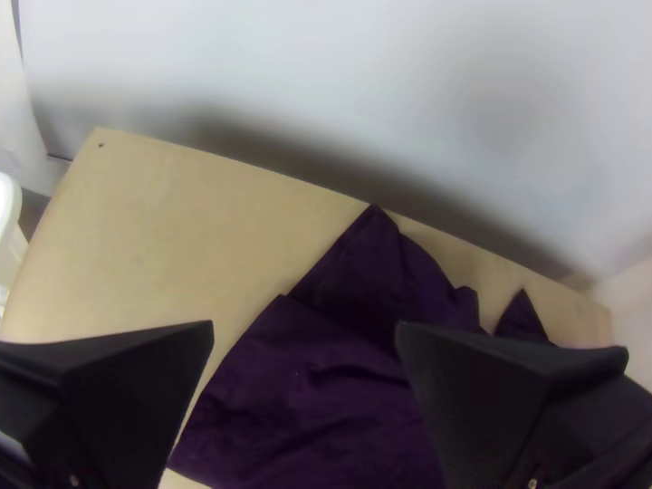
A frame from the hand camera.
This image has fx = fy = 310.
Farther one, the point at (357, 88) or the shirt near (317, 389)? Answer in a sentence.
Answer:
The point at (357, 88) is more distant.
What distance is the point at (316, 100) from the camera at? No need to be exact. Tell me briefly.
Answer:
Roughly 47 cm from the viewpoint.
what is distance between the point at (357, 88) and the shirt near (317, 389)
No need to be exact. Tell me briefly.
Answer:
Looks like 42 cm.
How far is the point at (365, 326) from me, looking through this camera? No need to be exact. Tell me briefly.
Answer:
Close to 30 cm.
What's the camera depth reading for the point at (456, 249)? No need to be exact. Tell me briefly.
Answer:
41 cm, roughly.
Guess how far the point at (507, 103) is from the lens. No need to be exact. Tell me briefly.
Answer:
Roughly 40 cm.
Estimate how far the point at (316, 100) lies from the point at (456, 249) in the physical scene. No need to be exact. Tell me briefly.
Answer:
Close to 31 cm.
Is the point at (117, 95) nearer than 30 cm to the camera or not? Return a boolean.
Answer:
False
